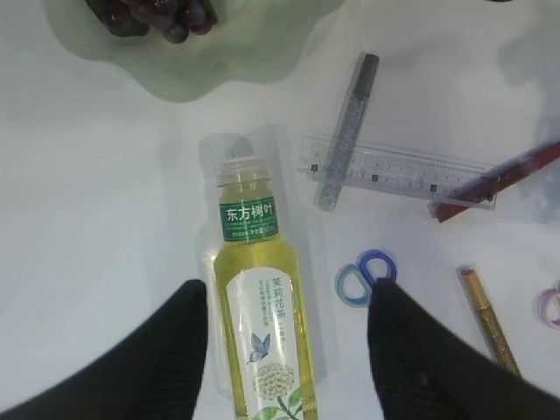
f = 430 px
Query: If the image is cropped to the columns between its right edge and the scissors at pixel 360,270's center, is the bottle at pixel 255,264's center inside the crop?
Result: No
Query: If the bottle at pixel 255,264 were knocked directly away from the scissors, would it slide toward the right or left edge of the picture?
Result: Left
